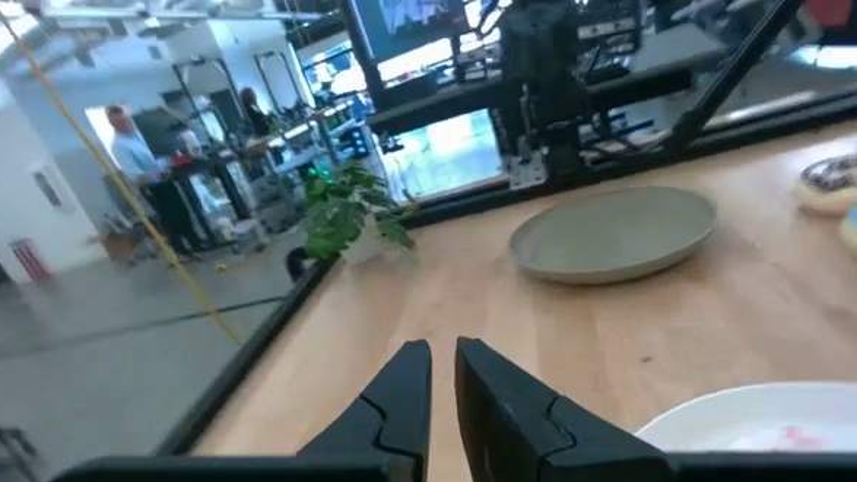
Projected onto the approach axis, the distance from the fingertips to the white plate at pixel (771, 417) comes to 0.105 metres.
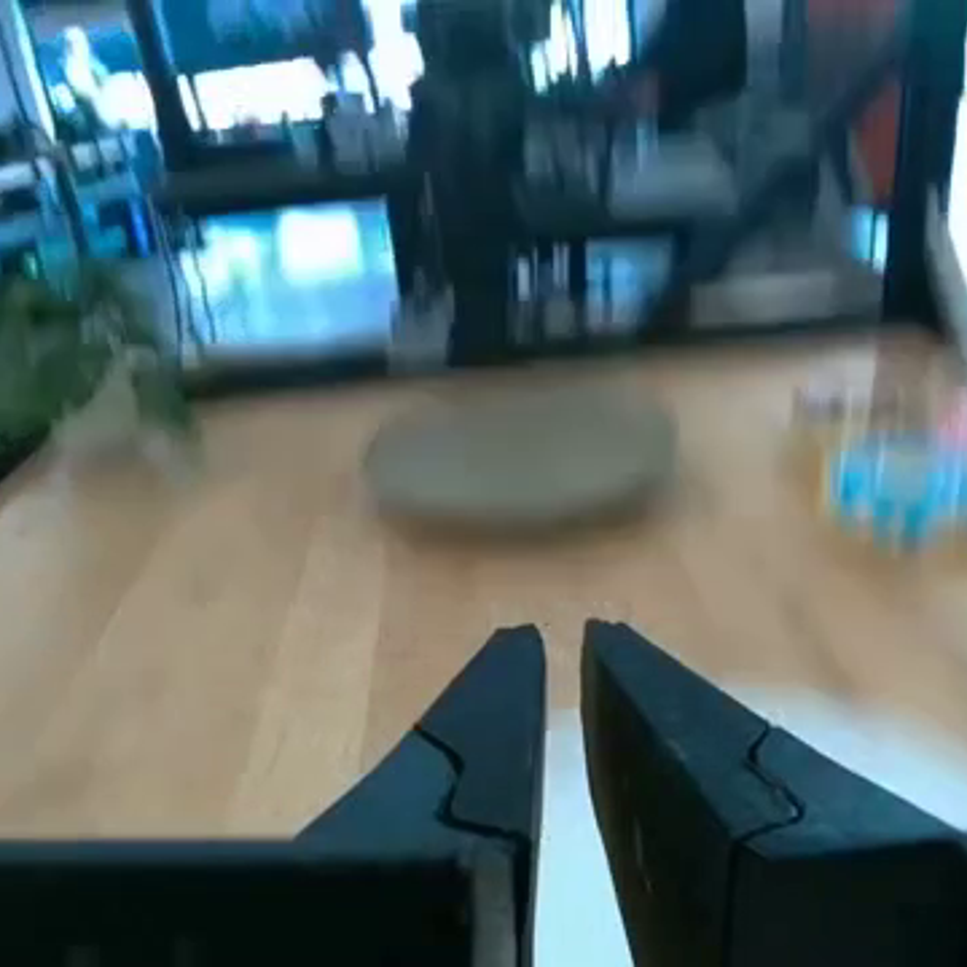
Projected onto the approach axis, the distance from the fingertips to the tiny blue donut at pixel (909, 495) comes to 0.294 metres.
